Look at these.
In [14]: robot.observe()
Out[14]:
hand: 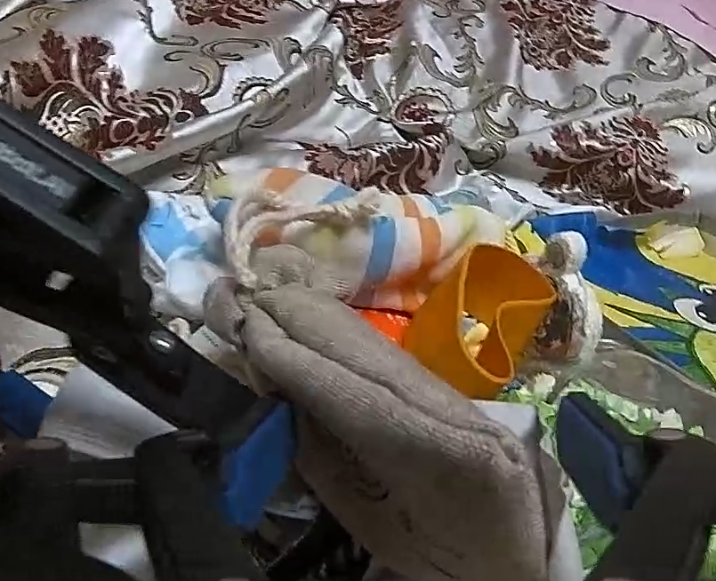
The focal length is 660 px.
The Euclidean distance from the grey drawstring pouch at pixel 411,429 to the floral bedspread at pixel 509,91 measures 62.4 centimeters.
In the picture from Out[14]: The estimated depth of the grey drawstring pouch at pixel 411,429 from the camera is 11.9 centimeters.
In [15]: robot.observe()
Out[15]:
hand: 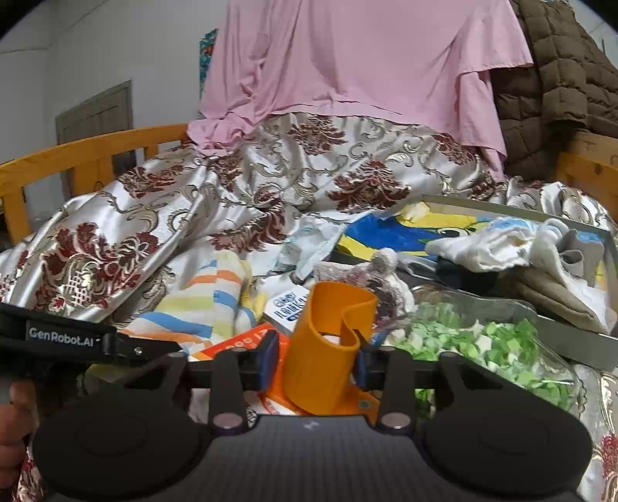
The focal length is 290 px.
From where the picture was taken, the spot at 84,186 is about 47.2 centimeters away.
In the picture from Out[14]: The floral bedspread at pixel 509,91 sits 67.5 centimeters from the camera.
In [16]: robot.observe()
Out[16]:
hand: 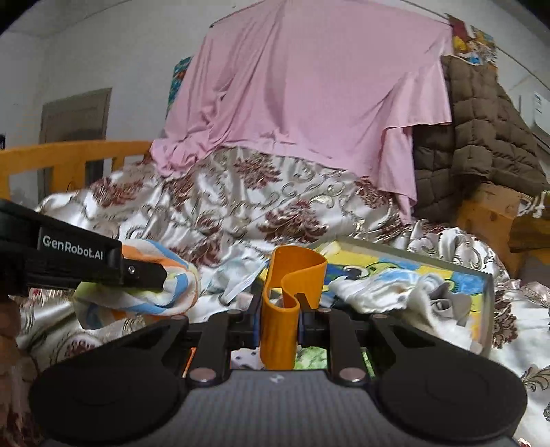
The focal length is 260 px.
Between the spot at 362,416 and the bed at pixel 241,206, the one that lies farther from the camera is the bed at pixel 241,206.
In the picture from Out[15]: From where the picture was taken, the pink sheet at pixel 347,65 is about 84.9 centimeters away.
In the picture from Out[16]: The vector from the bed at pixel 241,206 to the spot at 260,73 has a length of 79.0 centimeters.
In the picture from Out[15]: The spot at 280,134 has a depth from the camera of 71.8 centimeters.
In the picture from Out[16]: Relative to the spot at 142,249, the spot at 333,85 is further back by 82.2 centimeters.
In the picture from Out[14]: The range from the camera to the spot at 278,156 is 44.6 centimeters.
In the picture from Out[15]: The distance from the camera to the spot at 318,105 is 77.7 centimeters.
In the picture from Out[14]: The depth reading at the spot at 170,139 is 38.7 centimeters.
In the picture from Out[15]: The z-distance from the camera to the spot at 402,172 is 57.2 centimeters.
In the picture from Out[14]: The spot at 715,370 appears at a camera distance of 37.6 centimeters.
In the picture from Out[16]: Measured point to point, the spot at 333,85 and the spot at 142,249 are 113.5 centimeters apart.
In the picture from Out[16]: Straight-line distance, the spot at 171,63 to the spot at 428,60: 129.0 centimeters.
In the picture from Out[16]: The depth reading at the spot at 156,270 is 15.5 centimeters.
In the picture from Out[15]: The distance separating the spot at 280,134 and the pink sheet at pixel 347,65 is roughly 45.4 centimeters.
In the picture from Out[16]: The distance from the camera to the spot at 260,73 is 101.3 centimeters.
